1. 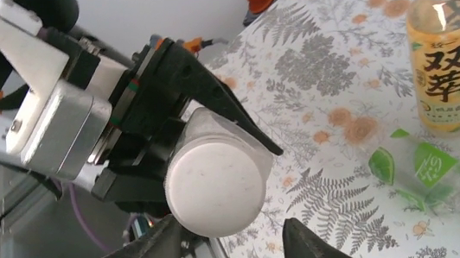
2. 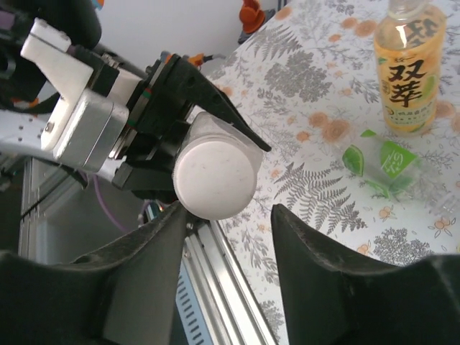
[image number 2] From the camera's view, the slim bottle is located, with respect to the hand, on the right.
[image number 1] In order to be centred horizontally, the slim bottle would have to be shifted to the left.
